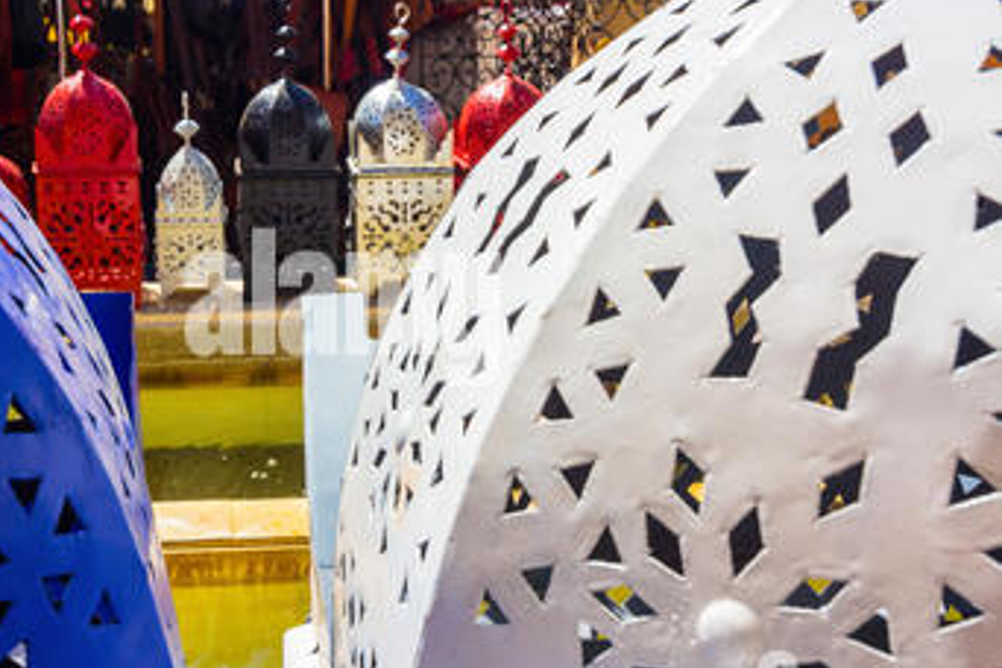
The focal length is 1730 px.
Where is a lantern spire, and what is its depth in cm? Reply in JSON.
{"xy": [83, 27], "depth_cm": 267.8}
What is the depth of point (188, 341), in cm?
271.4
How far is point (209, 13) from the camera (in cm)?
370.0
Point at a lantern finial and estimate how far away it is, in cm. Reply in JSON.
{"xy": [285, 36], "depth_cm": 273.3}
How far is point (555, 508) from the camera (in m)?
1.34
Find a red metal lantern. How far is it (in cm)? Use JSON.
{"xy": [89, 174], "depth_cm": 268.3}
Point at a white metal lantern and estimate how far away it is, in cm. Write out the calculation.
Location: (396, 171)
Opposite edges: (388, 282), (405, 7)
Size in pixels = sqrt((405 - 388)**2 + (282 - 7)**2) = 276 px
True size ~ 44.5 cm
Distance from the camera = focal length * true size / size in pixels = 1730 * 44.5 / 276 = 278.9 cm
